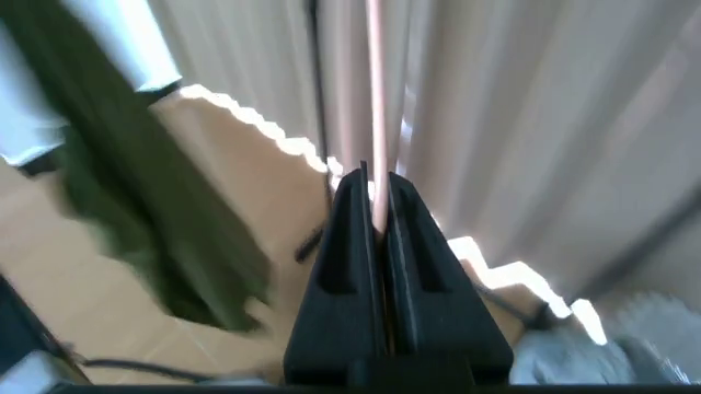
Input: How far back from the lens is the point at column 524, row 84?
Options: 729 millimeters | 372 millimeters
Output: 729 millimeters
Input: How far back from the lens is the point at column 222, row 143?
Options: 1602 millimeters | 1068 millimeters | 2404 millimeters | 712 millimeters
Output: 1602 millimeters
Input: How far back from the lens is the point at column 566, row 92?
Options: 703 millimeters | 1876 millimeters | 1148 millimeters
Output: 703 millimeters
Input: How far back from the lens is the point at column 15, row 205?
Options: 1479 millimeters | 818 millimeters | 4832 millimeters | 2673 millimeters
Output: 1479 millimeters
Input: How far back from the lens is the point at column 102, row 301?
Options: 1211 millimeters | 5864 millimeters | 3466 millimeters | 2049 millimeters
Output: 1211 millimeters
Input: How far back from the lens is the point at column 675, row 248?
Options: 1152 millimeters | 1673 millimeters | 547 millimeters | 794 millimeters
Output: 794 millimeters
